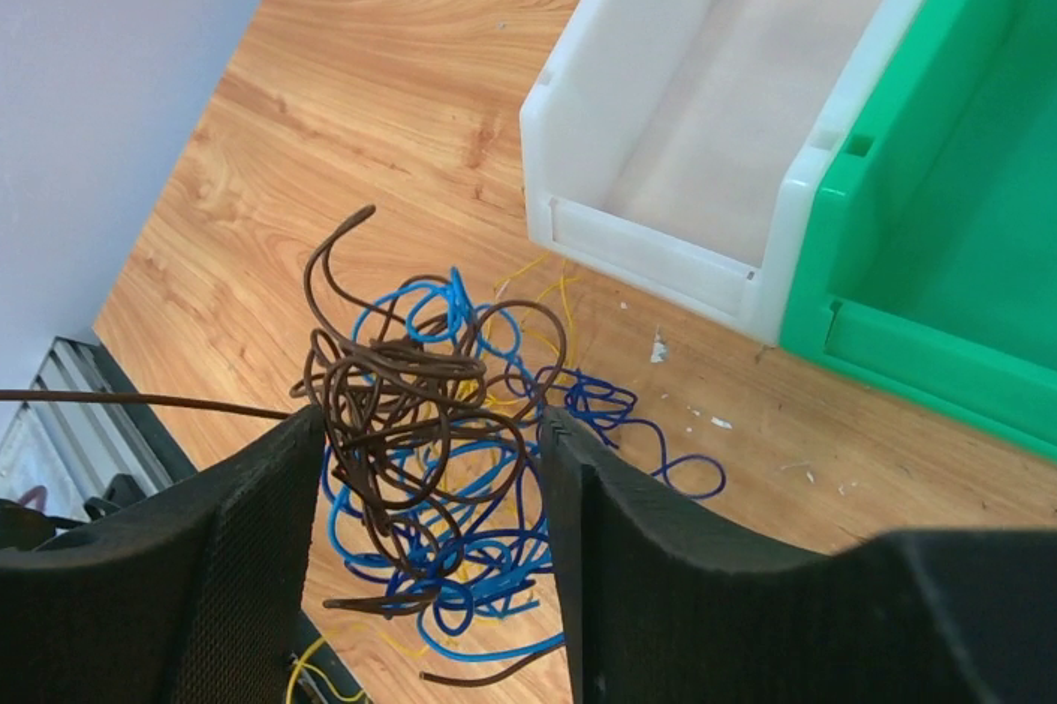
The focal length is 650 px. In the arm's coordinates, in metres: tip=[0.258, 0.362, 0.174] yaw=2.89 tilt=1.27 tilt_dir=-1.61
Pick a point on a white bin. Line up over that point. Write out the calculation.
White bin: pixel (705, 83)
Where the gripper would land: (654, 491)
Offset right in the image ≈ 0.046 m
Offset up in the image ≈ 0.187 m
Image right, in the arm's axes = (cos(yaw), sin(yaw)) = (cos(2.89), sin(2.89)) = (-0.969, 0.249)
Image up, in the arm's axes = (-sin(yaw), cos(yaw)) = (-0.249, -0.969)
Move = offset right × image right + offset up × image up = 0.046 × (-0.969, 0.249) + 0.187 × (-0.249, -0.969) = (-0.091, -0.170) m
New position = tip + move = (0.258, 0.362) + (-0.091, -0.170) = (0.167, 0.192) m
Distance to move = √((-0.091)² + (-0.170)²) = 0.193 m
Lined up already (within 0.02 m)? 0.193 ≥ 0.02, so no
